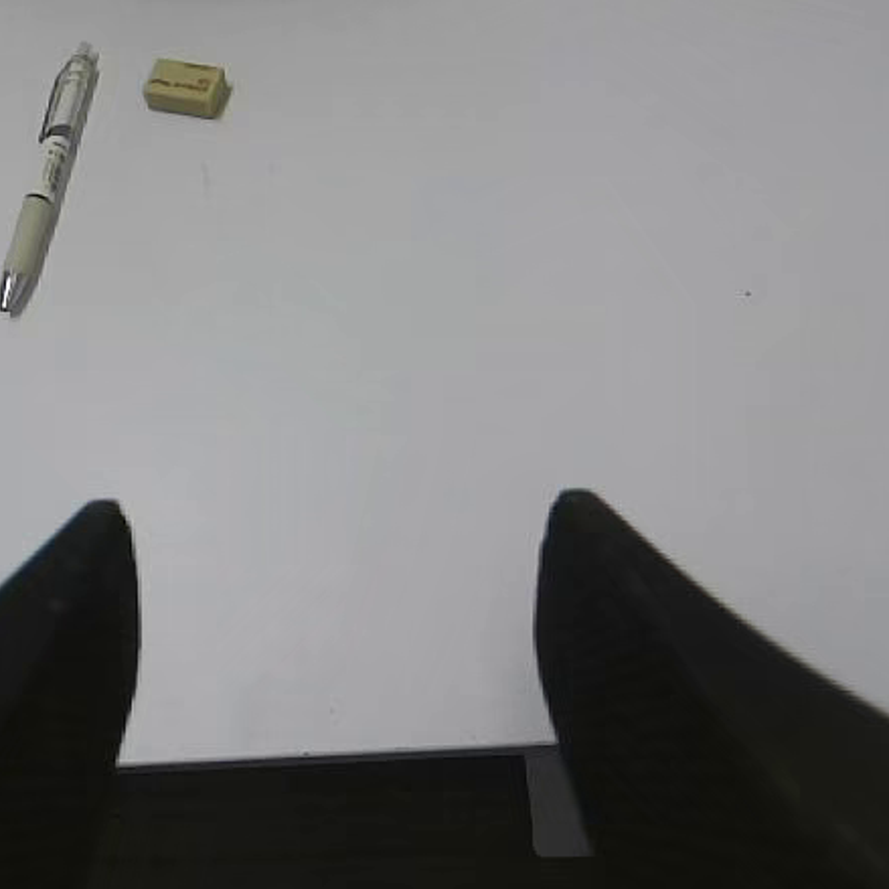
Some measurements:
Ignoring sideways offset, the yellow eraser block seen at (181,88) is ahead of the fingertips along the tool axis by 0.343 m.
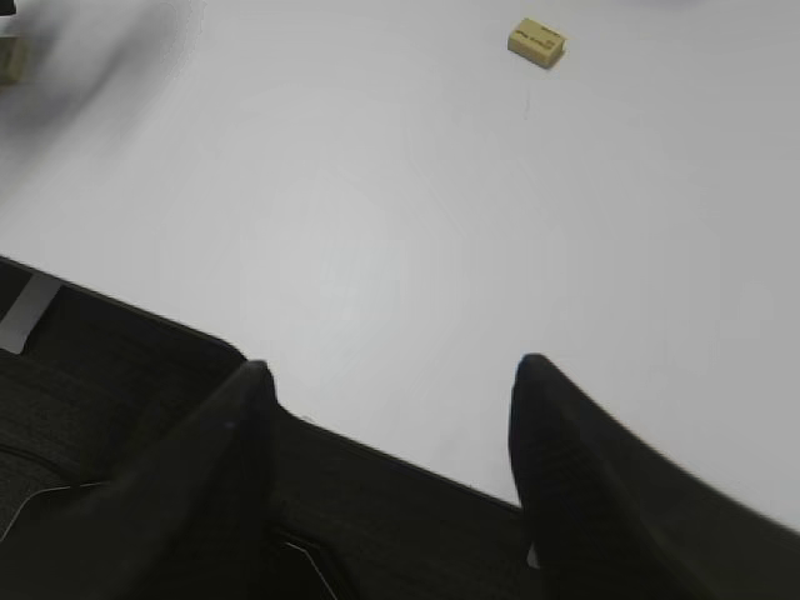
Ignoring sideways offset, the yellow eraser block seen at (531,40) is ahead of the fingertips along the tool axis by 0.322 m.
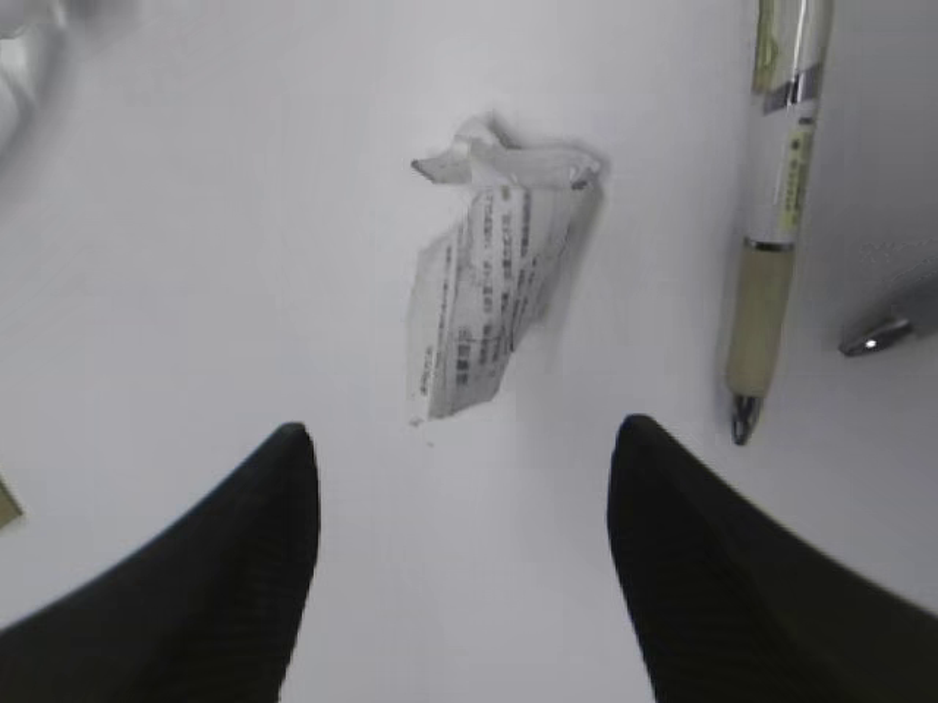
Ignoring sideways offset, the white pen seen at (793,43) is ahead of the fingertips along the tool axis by 0.068 m.
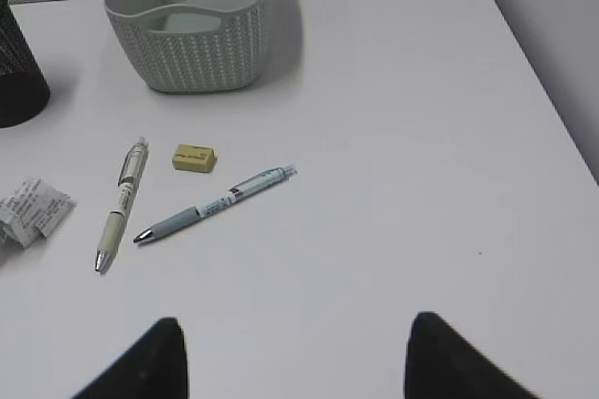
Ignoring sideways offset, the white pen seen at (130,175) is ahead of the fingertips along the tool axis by 0.344 m.
